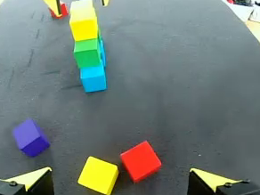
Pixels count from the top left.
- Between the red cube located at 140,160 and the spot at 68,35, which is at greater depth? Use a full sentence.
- Depth comparison of the red cube located at 140,160 and the spot at 68,35: the farther is the spot at 68,35.
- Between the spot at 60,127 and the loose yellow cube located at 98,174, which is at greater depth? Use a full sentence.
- Depth comparison of the spot at 60,127 and the loose yellow cube located at 98,174: the farther is the spot at 60,127.
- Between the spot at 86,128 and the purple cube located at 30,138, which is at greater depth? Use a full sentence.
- Depth comparison of the spot at 86,128 and the purple cube located at 30,138: the farther is the spot at 86,128.
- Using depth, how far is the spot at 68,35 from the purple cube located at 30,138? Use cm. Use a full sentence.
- The real-world distance between the spot at 68,35 and the purple cube located at 30,138 is approximately 22.3 cm.
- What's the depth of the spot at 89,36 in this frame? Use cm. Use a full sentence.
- Measured from the camera, the spot at 89,36 is 22.6 cm away.
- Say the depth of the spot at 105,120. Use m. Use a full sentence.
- In this image, the depth of the spot at 105,120 is roughly 0.232 m.
